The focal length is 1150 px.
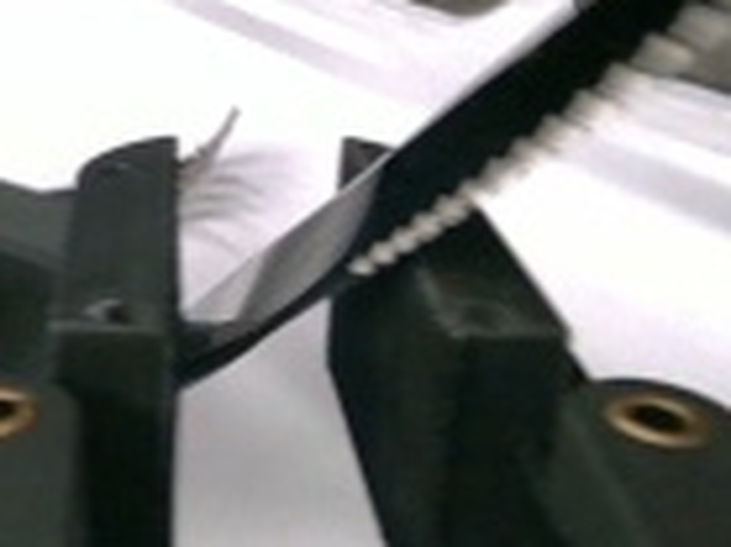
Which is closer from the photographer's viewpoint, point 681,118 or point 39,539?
point 39,539

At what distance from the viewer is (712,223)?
22.5cm

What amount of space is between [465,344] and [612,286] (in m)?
0.159

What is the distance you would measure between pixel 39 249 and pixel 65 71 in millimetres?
269

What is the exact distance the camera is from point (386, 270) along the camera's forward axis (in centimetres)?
8.2

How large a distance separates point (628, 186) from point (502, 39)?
0.064 meters

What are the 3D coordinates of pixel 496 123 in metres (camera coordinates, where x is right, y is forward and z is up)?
(0.007, 0.069, 0.009)

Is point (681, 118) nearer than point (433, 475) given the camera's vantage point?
No

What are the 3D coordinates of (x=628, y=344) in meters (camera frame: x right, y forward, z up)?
(0.045, 0.216, -0.012)

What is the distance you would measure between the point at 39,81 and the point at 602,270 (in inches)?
8.99

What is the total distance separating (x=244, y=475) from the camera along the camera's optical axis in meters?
0.232

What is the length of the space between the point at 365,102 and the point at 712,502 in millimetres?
240

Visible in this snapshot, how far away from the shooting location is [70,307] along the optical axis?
0.076m

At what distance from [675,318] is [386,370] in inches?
5.54

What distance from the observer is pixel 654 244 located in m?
0.228

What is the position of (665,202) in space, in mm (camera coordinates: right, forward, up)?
(56, 234, 14)

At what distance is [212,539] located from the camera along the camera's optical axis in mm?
225

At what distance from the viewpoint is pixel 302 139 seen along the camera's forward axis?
11.63 inches

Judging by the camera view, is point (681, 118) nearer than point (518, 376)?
No

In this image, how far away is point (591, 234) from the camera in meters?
0.236

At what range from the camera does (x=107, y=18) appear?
1.286 ft
